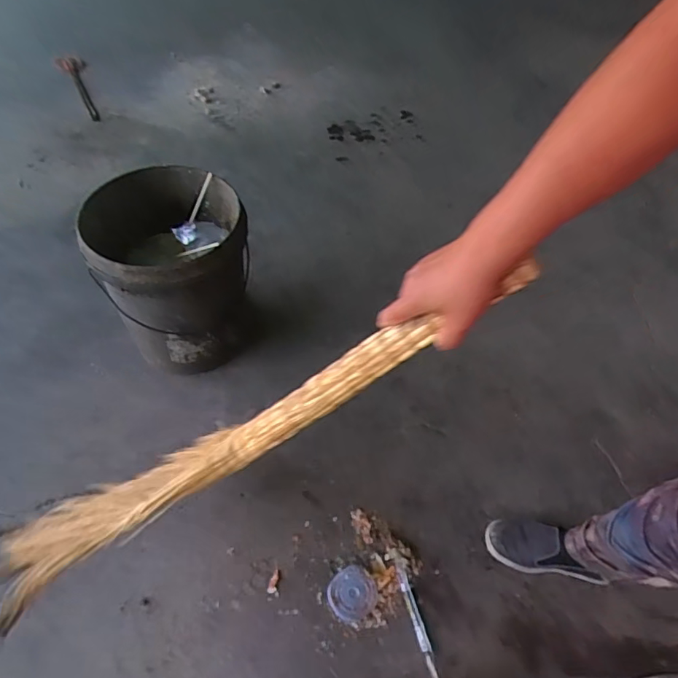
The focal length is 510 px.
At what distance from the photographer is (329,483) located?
1062mm

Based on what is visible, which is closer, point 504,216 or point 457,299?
point 504,216

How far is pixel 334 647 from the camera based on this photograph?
0.88 meters

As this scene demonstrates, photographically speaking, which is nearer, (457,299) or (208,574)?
(457,299)

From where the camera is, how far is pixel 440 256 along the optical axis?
45.6 centimetres

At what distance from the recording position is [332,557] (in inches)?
38.23

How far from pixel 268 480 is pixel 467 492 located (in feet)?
1.40

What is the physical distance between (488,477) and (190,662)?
684mm

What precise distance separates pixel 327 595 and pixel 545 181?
32.36 inches

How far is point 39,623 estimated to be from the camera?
2.906 feet

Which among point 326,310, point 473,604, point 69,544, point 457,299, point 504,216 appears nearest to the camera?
point 504,216

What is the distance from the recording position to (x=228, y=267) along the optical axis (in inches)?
41.55

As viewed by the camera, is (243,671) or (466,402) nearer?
(243,671)

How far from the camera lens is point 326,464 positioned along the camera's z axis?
1.08 meters

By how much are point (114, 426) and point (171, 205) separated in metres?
0.51

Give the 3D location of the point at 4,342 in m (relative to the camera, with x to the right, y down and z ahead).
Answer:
(-0.836, 0.008, 1.269)

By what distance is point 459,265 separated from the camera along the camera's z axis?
44.0 centimetres

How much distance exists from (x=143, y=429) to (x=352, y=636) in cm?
59.8

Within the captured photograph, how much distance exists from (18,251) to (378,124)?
138.9cm

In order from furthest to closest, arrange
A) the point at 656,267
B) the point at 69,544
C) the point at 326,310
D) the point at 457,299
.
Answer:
the point at 656,267 → the point at 326,310 → the point at 69,544 → the point at 457,299

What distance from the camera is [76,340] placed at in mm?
1164

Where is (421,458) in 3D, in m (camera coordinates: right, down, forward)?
(0.183, 0.264, 1.124)

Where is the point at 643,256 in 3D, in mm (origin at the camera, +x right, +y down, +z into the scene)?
(916, -247, 1527)
